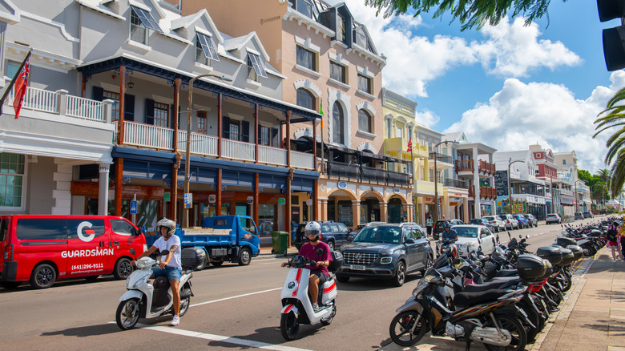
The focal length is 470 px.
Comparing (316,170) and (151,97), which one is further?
(316,170)

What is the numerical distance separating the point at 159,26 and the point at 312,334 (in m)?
19.5

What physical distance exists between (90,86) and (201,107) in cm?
596

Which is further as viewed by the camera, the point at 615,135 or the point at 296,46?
the point at 296,46

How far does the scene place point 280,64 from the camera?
101 ft

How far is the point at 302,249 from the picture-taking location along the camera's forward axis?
729cm

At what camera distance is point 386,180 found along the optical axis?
38062 mm

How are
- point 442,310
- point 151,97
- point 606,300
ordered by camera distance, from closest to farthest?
point 442,310 → point 606,300 → point 151,97

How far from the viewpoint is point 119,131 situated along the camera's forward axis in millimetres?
18500

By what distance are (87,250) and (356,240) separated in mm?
7608

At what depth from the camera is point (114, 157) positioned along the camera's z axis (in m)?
18.4

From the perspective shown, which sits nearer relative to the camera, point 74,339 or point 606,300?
point 74,339

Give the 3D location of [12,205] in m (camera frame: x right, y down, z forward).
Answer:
(-11.24, 1.13, 17.44)

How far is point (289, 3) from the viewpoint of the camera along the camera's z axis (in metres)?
31.3

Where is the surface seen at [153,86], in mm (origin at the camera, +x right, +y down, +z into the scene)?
(-7597, -4229, 22234)

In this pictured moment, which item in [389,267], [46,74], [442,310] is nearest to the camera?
[442,310]

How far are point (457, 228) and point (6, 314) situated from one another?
15054 mm

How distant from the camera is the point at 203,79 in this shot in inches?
855

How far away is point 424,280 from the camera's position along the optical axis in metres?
6.55

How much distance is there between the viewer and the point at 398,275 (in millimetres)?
11688

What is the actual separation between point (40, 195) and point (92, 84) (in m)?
5.07

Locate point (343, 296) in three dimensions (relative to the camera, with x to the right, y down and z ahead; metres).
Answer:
(0.68, 2.67, 10.25)

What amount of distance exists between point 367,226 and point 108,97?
13438 mm
